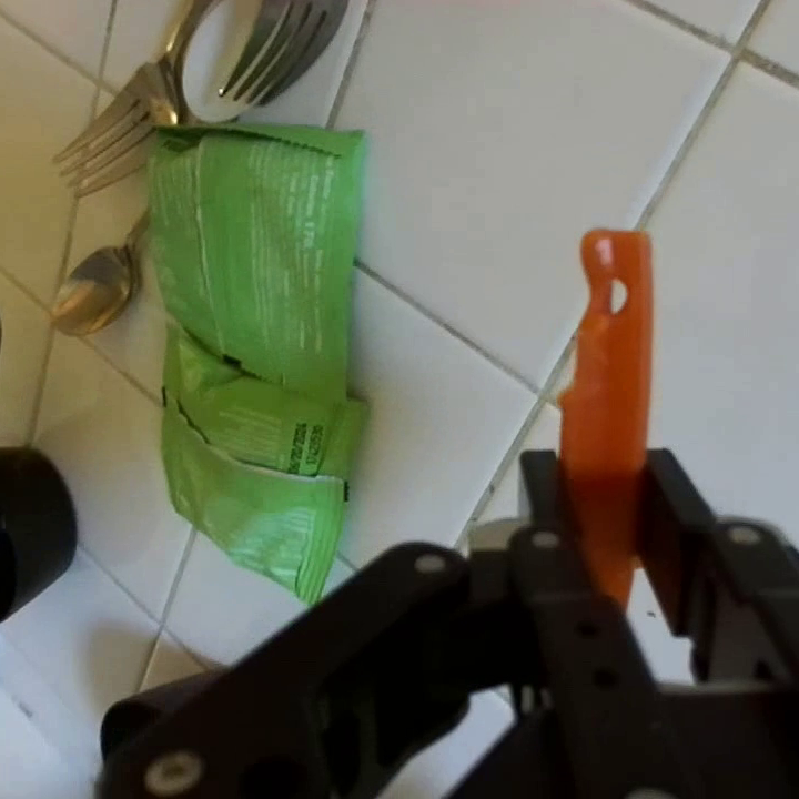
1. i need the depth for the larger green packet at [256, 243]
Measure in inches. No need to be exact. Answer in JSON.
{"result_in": 11}
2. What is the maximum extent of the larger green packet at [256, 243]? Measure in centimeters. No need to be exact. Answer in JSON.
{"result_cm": 17}
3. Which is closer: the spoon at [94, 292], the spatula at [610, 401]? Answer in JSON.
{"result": "spatula"}
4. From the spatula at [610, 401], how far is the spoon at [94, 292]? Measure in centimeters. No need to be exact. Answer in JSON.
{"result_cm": 28}
